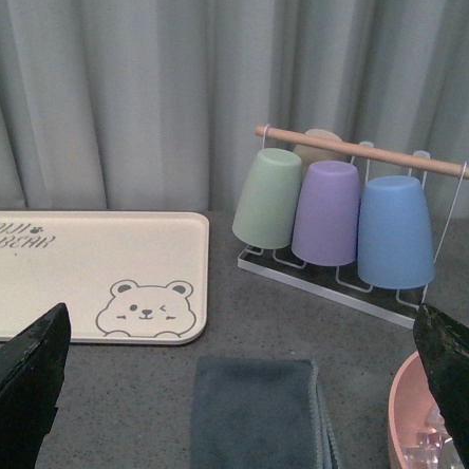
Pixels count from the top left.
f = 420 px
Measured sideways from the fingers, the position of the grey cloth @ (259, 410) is 2 in to the right.
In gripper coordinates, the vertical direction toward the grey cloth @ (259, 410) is down.
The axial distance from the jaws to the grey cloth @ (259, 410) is 6 in.
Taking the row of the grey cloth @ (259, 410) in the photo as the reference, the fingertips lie above it.
